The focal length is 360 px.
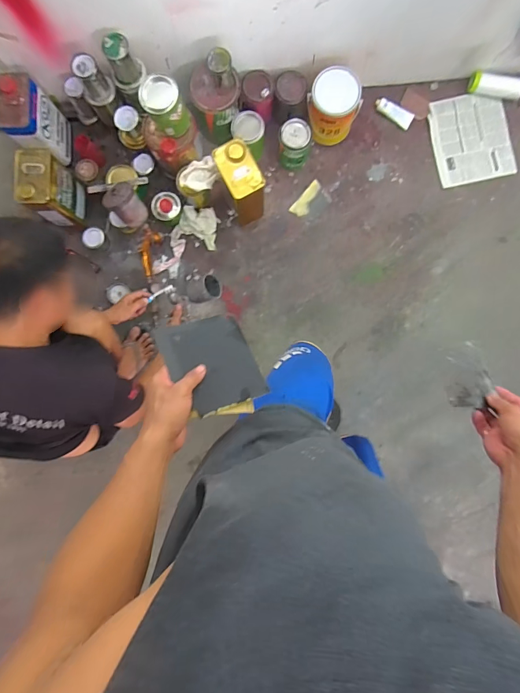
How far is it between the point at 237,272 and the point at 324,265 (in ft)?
1.057

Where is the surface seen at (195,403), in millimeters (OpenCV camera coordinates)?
(-92, 82, 517)

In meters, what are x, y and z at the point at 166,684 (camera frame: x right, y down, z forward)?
(-0.040, 0.145, 0.156)

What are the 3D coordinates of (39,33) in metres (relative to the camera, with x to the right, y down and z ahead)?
(-0.631, -0.895, 1.035)

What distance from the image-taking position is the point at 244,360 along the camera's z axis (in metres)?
0.561

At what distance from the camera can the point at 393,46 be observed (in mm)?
1170

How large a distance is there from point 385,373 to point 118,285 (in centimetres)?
100.6

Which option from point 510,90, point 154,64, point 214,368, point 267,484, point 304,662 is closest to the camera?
point 304,662

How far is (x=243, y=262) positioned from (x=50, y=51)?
0.838 metres

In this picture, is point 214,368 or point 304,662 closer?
point 304,662

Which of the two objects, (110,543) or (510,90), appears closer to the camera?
(110,543)

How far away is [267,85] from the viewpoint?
1187mm

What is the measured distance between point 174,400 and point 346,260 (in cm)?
102.4

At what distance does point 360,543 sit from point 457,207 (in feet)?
4.506

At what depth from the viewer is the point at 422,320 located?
1304 millimetres

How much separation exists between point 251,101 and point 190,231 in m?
0.467

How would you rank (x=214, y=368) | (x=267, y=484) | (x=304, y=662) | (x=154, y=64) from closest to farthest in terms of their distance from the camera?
(x=304, y=662) < (x=267, y=484) < (x=214, y=368) < (x=154, y=64)

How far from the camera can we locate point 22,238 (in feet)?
2.133

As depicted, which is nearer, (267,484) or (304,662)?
(304,662)

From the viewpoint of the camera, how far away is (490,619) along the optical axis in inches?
9.12

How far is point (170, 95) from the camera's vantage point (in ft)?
3.309

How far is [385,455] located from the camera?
1.269m

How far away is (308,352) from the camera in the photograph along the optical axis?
2.633 feet
